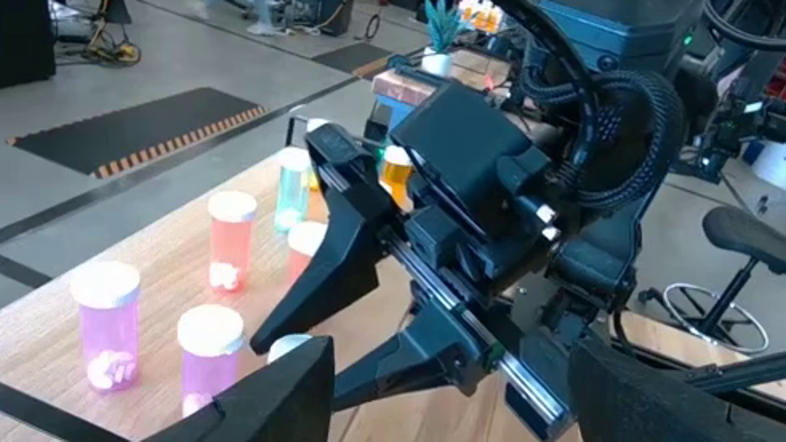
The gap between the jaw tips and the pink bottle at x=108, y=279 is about 7.7 inches.
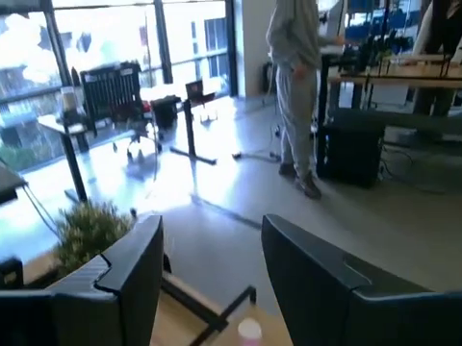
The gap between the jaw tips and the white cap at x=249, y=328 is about 12.3 inches.
